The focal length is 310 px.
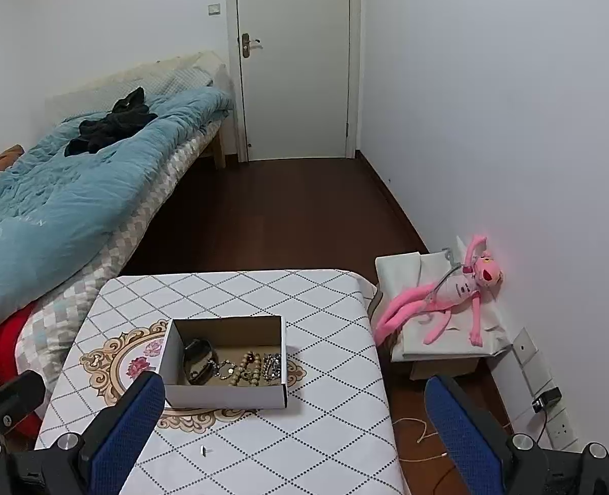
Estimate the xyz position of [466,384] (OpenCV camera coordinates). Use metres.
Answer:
(0.530, 0.424, 0.845)

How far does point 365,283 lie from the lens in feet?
2.151

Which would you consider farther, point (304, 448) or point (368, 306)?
point (368, 306)

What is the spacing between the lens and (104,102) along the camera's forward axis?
1.752 metres

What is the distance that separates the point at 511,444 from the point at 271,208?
68.86 inches

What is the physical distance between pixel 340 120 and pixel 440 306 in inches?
71.52

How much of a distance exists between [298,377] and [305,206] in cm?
141.9

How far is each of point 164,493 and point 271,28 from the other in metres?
2.416

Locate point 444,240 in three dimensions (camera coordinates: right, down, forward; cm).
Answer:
(55.1, -3.7, 114.7)

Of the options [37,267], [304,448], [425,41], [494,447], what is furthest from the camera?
[425,41]

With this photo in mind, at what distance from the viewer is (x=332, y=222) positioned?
5.441 feet

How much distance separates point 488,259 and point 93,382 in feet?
3.242

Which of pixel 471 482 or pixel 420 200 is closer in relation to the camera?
pixel 471 482

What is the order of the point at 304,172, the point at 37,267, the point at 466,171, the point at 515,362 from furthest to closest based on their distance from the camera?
the point at 304,172 → the point at 466,171 → the point at 515,362 → the point at 37,267

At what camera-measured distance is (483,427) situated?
0.219 ft

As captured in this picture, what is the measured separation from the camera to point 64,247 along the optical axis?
55.2 centimetres

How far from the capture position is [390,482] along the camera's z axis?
11.88 inches

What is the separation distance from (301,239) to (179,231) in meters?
0.659

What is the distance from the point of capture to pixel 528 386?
0.611m

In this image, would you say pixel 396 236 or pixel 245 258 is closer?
pixel 245 258

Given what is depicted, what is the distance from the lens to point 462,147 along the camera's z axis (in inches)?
37.79

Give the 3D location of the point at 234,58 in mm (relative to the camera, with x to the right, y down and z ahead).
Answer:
(-481, -1372, 1910)

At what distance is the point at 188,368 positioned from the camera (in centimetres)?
44.4
